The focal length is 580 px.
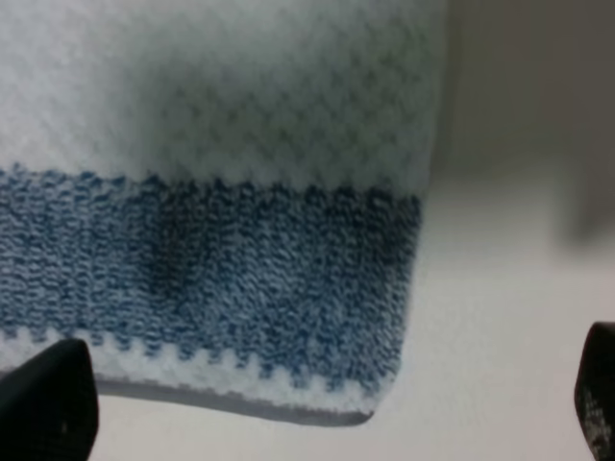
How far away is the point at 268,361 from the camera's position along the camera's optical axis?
0.146m

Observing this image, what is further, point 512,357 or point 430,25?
point 512,357

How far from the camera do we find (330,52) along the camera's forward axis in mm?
133

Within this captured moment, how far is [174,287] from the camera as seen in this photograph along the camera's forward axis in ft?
0.480

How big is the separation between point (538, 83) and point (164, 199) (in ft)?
0.307

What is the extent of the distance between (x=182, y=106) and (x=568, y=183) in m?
0.096

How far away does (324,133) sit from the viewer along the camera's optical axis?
137 mm

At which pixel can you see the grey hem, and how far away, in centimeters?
(240,404), 15.1 centimeters

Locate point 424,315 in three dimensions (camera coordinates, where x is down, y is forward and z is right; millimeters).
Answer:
(24, 159, 32)

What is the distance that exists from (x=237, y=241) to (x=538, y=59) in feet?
0.271

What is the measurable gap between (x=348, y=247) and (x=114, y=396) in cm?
7.8

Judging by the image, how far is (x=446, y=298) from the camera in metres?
0.157

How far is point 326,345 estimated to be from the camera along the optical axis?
142 mm

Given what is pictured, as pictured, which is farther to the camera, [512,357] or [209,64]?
[512,357]

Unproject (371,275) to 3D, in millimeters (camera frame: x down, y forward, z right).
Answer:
(11, 139, 16)

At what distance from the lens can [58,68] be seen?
13.7cm

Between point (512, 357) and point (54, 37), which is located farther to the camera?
point (512, 357)

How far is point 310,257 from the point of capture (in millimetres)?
142
